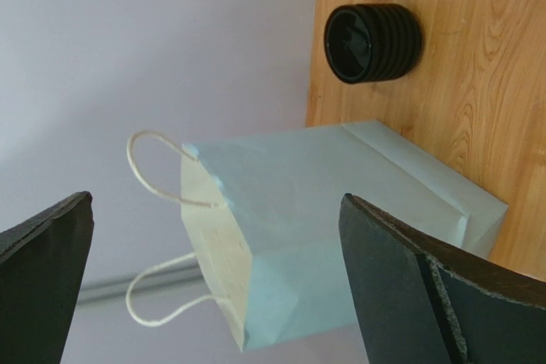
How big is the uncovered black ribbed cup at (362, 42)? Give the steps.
True size ≈ 10.9 cm
Edge pixels: (324, 46), (422, 38)
Size in pixels = √((422 - 324)² + (46 - 38)²) = 98 px
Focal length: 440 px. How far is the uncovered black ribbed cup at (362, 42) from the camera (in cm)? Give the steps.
Depth = focal length · true size / size in pixels = 440 · 10.9 / 98 = 48.9 cm
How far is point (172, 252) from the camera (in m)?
0.797
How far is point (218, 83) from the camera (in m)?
0.703
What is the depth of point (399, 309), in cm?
9.7
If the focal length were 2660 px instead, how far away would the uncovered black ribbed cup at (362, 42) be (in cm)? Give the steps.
Depth = focal length · true size / size in pixels = 2660 · 10.9 / 98 = 295.9 cm
